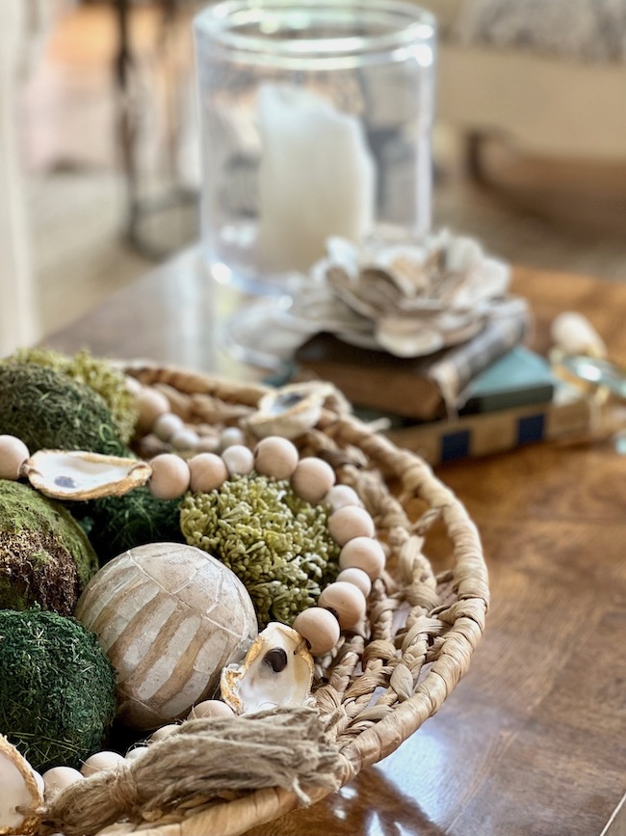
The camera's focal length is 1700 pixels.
Between the dried green flower ball @ column 265, row 542 and the white pillar candle @ column 310, row 178, the one closer to the camera is the dried green flower ball.
Between the wooden bead garland @ column 313, row 492 and the spot at column 582, row 373, the one that comes first in depth is the wooden bead garland @ column 313, row 492.
The distance from the camera to the oyster shell @ column 84, row 474 is 0.889 m.
